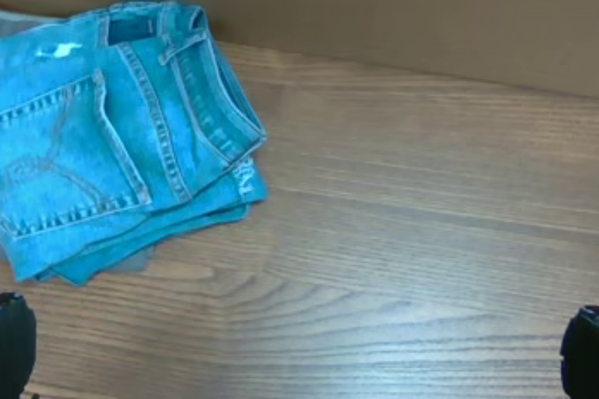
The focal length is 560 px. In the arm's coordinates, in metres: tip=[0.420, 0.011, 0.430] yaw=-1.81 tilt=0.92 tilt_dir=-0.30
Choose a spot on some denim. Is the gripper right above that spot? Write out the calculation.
Denim: at (116, 129)
Going straight down, the gripper lands at: (261, 392)
Offset right in the picture ≈ -0.136 m
Offset up in the picture ≈ 0.205 m
Picture right, in the arm's axes = (cos(yaw), sin(yaw)) = (cos(-1.81), sin(-1.81)) = (-0.237, -0.972)
Picture up, in the arm's axes = (-sin(yaw), cos(yaw)) = (0.972, -0.237)
Move = offset right * picture right + offset up * picture up = -0.136 * (-0.237, -0.972) + 0.205 * (0.972, -0.237) = (0.231, 0.084) m
Target = tip + move = (0.420, 0.011) + (0.231, 0.084) = (0.651, 0.095) m
Length of the move = sqrt(0.231^2 + 0.084^2) = 0.246 m
Lined up (within 0.02 m)? 0.246 >= 0.02, so no
